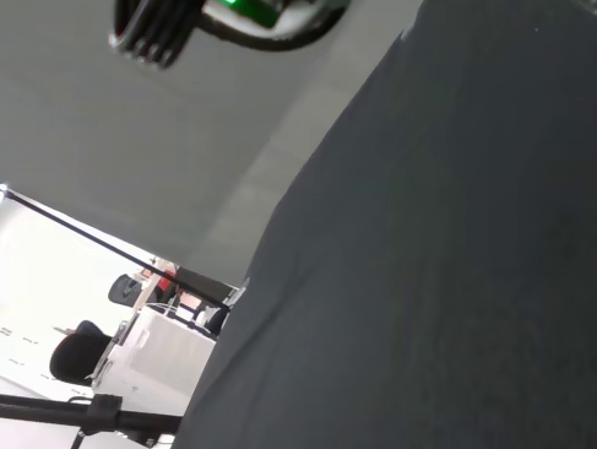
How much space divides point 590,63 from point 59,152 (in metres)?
1.858

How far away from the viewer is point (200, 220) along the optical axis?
2199mm

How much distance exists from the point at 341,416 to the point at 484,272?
103 millimetres

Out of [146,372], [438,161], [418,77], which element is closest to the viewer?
[438,161]

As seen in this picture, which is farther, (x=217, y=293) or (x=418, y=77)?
(x=217, y=293)

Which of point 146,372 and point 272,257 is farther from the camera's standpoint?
point 146,372

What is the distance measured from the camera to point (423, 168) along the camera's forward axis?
0.426 metres

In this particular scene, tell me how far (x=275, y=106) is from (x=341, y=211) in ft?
3.991

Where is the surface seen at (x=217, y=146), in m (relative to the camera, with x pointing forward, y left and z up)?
(1.895, 0.204, 0.197)

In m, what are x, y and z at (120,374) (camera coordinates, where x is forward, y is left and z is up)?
(2.302, 0.543, -0.461)

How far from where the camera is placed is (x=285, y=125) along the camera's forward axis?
180.6 centimetres

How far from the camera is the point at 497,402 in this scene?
221 millimetres

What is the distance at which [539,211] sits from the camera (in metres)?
0.262

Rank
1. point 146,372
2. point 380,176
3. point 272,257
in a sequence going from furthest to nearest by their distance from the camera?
point 146,372
point 272,257
point 380,176

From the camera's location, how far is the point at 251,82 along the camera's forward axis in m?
1.705

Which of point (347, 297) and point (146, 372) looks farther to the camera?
point (146, 372)

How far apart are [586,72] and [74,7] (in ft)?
4.791

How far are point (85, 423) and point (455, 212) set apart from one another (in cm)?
54.9

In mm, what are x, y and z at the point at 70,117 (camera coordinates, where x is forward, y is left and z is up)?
(1869, 560, 264)

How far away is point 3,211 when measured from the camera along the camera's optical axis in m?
5.881

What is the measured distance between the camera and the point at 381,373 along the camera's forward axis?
0.318 metres

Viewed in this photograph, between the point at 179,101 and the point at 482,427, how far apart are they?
5.339ft

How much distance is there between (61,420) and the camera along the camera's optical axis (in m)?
0.764
